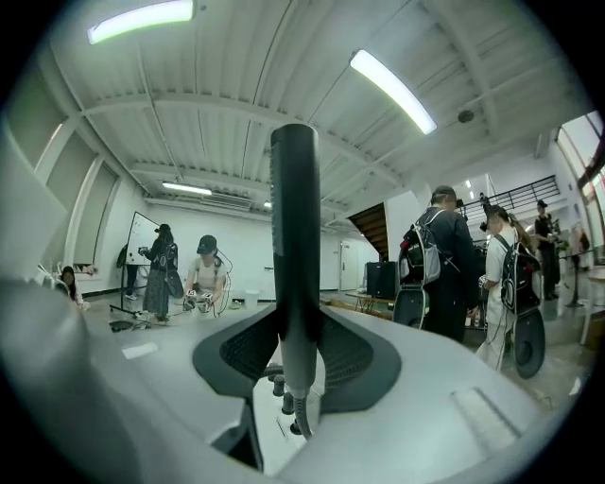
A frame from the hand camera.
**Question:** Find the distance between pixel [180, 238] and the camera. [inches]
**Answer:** 133.1

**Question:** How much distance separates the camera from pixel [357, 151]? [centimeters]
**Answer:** 191.9

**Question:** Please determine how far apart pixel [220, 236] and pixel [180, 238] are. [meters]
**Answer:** 1.218

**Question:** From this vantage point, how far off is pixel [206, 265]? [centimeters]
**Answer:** 135.3

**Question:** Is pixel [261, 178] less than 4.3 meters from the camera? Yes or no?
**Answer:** yes

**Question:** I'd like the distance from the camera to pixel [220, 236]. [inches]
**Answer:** 151.9

